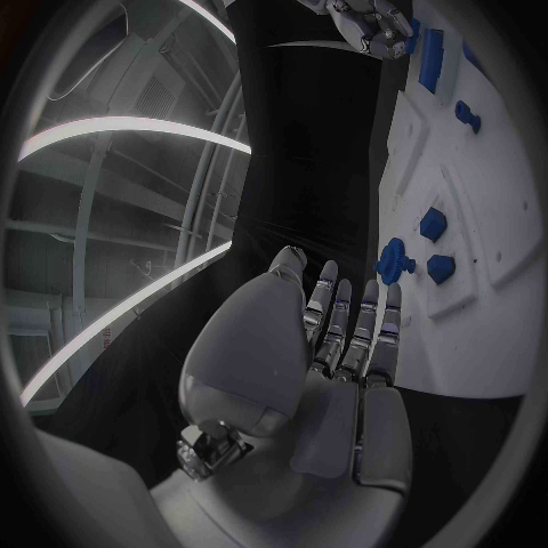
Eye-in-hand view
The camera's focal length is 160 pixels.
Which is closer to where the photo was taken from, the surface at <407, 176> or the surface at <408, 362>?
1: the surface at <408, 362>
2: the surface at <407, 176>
1: the surface at <408, 362>
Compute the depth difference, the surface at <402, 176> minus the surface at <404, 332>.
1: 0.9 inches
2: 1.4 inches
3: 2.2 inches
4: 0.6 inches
2: 1.4 inches
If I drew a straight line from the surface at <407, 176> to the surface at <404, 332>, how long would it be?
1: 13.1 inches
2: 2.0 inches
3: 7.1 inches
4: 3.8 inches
3: 7.1 inches
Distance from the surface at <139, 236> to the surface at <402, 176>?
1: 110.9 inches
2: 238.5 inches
1: 110.9 inches
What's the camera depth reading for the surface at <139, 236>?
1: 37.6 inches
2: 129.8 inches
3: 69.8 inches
3: 69.8 inches
